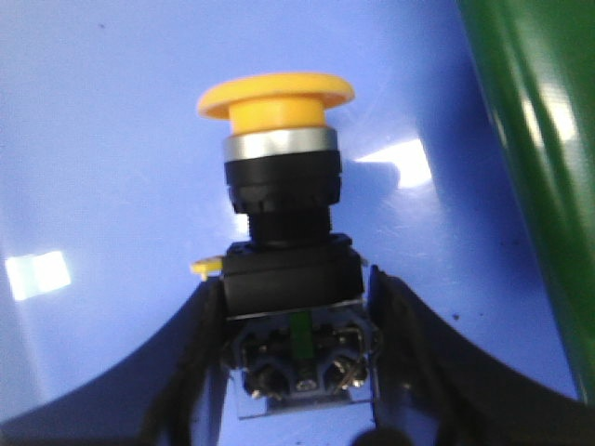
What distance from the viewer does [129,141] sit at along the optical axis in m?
0.19

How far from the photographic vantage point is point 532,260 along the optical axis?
0.17 meters

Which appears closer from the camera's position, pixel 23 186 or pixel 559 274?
pixel 559 274

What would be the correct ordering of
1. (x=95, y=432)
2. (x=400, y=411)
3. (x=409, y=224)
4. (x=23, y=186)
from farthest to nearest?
(x=23, y=186), (x=409, y=224), (x=400, y=411), (x=95, y=432)

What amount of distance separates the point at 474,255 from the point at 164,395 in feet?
0.44

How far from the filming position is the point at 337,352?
0.11 m

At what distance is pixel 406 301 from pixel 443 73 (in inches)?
4.01

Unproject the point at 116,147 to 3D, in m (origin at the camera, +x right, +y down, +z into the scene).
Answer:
(-0.076, -0.023, 0.193)

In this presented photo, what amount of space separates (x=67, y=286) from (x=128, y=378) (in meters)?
0.14

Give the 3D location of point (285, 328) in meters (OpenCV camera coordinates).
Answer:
(-0.003, 0.030, 0.110)

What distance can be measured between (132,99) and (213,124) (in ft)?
0.12

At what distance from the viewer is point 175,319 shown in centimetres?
9.6

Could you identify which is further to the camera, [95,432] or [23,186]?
[23,186]

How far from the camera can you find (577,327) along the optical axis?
11.0cm

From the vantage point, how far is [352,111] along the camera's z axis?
178mm

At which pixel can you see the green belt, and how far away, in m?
[539,158], 0.108 m

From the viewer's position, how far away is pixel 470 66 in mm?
168

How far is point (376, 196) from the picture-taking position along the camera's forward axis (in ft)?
0.58
